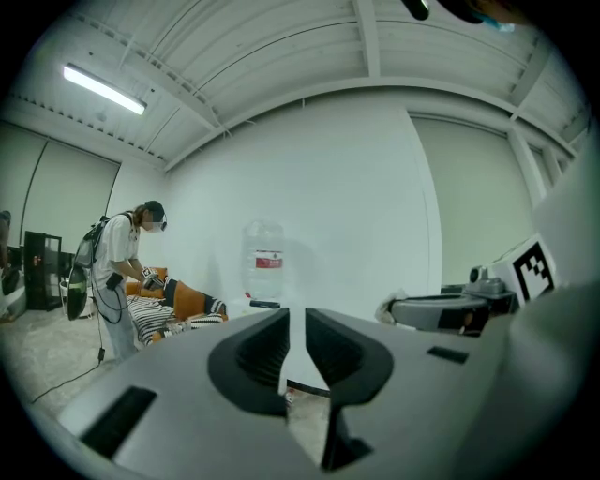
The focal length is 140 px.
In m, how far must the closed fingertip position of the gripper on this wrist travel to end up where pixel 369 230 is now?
0.880

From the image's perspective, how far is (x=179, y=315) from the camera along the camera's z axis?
1074 millimetres

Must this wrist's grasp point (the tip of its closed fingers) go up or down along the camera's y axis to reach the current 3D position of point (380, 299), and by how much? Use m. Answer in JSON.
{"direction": "down", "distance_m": 0.324}

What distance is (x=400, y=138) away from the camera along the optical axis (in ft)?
2.761

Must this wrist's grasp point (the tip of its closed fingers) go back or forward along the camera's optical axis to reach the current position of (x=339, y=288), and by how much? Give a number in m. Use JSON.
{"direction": "forward", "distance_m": 0.765}

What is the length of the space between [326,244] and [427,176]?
0.887 meters

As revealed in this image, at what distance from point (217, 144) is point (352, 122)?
1782 mm

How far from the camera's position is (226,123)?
131.7 cm

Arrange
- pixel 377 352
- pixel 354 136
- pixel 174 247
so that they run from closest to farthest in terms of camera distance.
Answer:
1. pixel 377 352
2. pixel 354 136
3. pixel 174 247

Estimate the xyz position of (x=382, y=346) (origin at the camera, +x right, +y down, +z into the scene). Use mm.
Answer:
(38, 50, 51)

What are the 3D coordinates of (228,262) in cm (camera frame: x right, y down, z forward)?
(-67.1, 20.9, 122.4)

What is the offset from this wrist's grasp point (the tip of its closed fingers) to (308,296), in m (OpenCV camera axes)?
(0.050, 0.341, 0.822)

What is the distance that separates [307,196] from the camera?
3.419ft

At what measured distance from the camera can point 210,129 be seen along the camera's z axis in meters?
1.363

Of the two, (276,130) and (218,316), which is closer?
(218,316)

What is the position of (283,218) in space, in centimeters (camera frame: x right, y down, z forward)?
(-13.1, -16.2, 108.4)

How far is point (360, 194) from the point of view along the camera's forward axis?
910 mm

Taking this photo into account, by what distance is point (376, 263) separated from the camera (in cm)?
82.1

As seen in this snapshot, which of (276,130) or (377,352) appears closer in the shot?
(377,352)

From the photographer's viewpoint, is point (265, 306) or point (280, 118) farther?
point (280, 118)

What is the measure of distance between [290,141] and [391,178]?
3.118 feet

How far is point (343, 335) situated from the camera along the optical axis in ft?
0.212

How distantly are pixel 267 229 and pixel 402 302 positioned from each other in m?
0.768

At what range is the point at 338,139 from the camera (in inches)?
40.01

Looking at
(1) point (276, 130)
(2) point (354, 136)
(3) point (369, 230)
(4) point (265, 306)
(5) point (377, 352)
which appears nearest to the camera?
(5) point (377, 352)

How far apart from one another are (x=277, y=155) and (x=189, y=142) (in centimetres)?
178.6

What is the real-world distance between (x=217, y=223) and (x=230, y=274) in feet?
1.824
